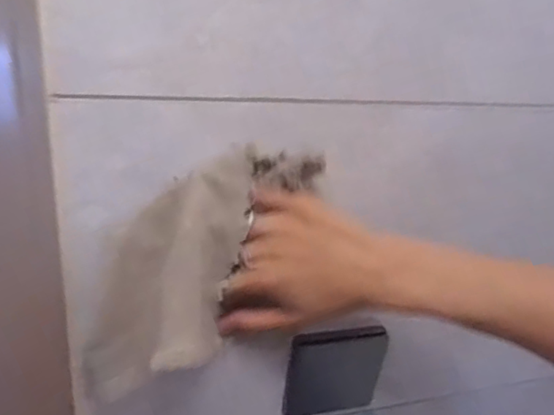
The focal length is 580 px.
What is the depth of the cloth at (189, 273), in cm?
38.5
